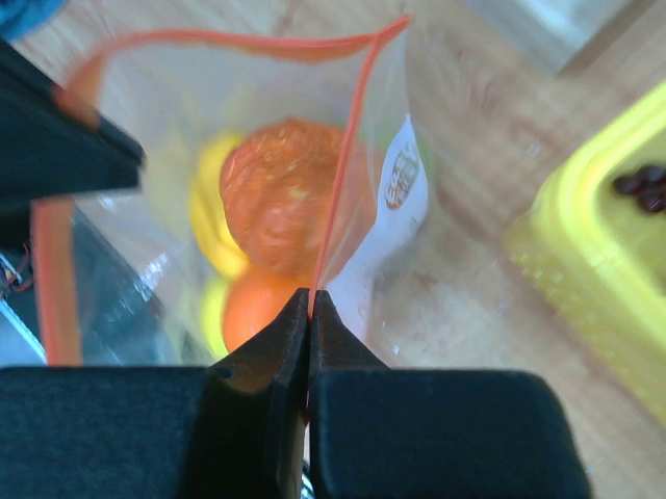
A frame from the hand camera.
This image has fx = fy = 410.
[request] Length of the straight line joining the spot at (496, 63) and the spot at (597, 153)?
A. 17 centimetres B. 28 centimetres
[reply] B
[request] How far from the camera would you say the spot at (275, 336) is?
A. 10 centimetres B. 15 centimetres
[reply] A
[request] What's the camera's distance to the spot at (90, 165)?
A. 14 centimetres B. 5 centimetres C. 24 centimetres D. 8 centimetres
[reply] A
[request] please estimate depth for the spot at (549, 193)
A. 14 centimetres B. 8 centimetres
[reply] A
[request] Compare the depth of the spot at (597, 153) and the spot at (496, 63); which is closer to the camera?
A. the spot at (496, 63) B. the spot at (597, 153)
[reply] B
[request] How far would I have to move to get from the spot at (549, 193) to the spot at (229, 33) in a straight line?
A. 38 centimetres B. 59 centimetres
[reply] A
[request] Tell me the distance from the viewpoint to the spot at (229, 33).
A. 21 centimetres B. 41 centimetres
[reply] B
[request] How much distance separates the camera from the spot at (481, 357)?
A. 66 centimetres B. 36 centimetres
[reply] B
